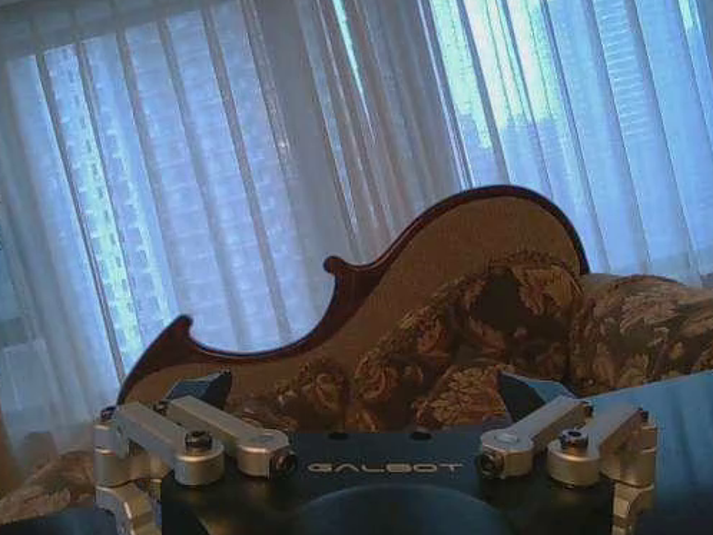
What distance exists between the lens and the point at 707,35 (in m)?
2.294

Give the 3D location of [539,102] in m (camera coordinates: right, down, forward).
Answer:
(0.765, -0.695, 2.345)

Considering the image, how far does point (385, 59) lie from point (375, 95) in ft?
0.518

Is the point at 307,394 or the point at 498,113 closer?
the point at 307,394

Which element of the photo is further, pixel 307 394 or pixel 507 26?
pixel 507 26

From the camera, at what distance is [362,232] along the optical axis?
2.400 m

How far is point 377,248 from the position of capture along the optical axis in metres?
2.387

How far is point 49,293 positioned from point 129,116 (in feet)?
2.845

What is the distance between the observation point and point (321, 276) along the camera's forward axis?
2.401 meters

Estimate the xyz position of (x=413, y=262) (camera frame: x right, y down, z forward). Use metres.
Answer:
(0.180, -0.017, 1.798)

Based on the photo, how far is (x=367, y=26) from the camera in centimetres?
235.0

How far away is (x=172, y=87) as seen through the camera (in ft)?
7.719

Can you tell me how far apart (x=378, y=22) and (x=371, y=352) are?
147.8cm

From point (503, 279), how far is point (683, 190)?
128.2 centimetres

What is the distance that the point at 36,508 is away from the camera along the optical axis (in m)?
1.265

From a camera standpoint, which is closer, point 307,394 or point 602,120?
point 307,394

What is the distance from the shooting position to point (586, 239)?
7.801ft

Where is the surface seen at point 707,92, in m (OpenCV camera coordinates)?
(1.448, -0.724, 2.311)

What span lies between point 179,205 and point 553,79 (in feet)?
5.480

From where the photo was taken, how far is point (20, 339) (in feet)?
8.097

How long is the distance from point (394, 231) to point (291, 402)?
39.75 inches
